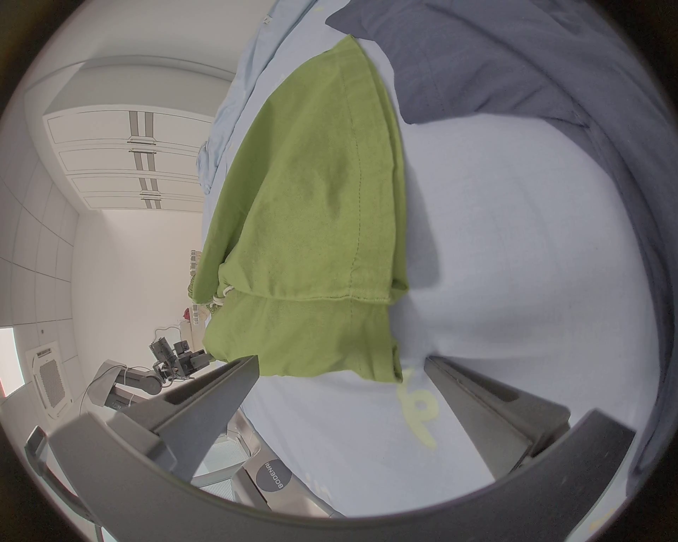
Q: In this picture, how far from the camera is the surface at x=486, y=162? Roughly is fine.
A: 6 cm
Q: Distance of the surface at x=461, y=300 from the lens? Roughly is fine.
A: 7 cm
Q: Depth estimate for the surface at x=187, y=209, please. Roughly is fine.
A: 174 cm
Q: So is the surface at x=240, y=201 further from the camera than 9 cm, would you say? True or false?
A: True
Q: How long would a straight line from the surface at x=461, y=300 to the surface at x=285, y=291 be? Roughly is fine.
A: 12 cm
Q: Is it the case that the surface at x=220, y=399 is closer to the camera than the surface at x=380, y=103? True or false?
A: True
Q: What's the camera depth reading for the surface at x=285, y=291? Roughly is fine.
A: 14 cm
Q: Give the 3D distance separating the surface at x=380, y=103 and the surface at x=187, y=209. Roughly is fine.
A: 254 cm
